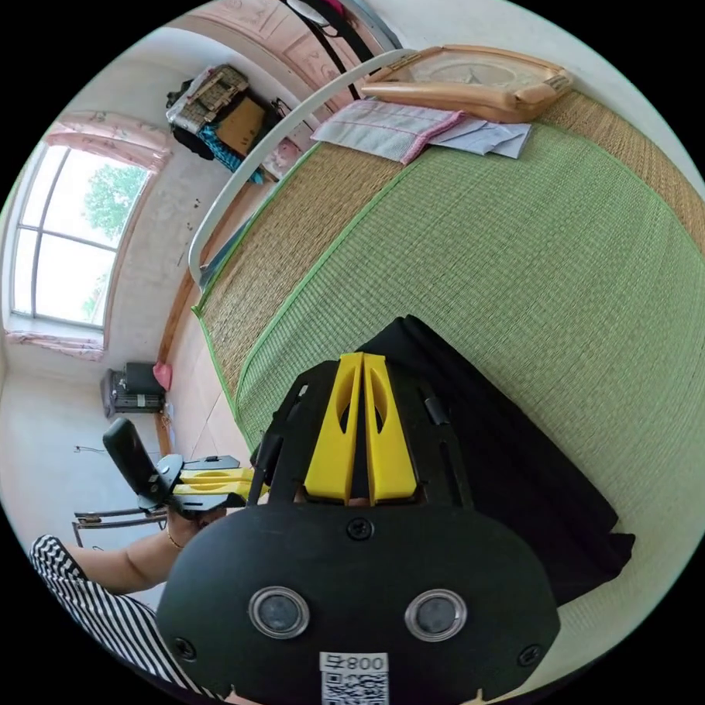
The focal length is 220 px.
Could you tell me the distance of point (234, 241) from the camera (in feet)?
1.688

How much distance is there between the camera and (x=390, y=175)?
29.7cm

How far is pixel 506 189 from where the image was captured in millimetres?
196

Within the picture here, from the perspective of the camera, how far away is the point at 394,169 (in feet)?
0.966

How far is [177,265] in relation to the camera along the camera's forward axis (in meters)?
2.141

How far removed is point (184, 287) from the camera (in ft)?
7.738

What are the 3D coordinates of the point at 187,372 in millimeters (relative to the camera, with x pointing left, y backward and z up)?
(2048, -2254, -219)

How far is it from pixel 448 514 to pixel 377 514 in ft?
0.062

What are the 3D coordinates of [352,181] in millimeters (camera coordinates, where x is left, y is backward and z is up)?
(4, -337, 318)

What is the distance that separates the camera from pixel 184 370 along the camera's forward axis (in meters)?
2.300

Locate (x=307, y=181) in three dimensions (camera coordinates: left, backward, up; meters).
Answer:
(0.107, -0.406, 0.388)

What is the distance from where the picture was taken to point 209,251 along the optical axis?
7.297 feet

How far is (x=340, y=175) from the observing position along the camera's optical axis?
1.165ft
